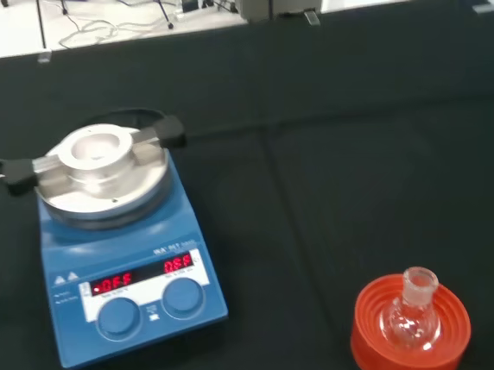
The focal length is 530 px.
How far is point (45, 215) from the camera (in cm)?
56.3
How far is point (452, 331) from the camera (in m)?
0.449
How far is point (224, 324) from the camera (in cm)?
52.0
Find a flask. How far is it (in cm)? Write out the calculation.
Pixel: (410, 316)
Endpoints: (384, 310), (434, 310)
Span in pixels = 434 - 384 = 50 px
Real span ≈ 4.0 cm
Depth = focal length * real span / span in pixels = 530 * 4.0 / 50 = 42.4 cm
